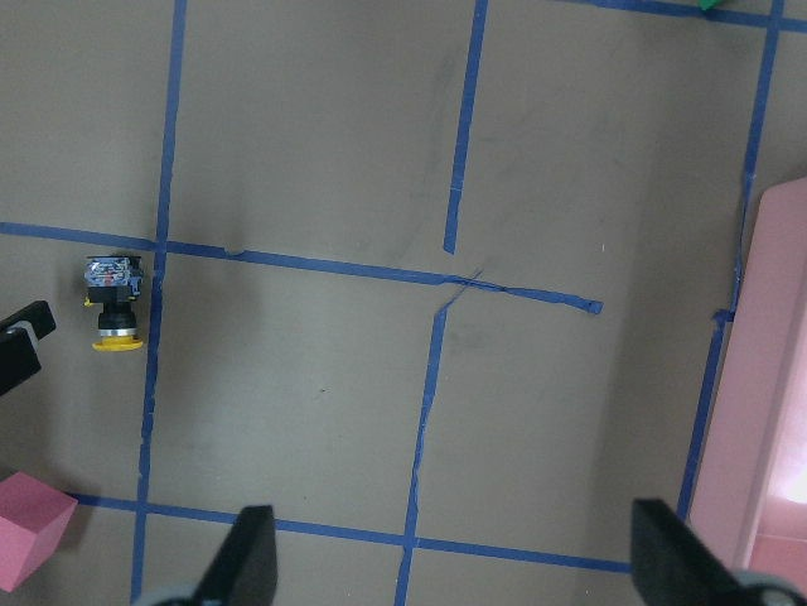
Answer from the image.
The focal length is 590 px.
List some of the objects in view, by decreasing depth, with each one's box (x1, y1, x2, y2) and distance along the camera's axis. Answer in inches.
pink block: [0, 472, 77, 592], 19.1 in
black and yellow device: [84, 256, 144, 352], 18.6 in
pink block: [691, 179, 807, 583], 16.4 in

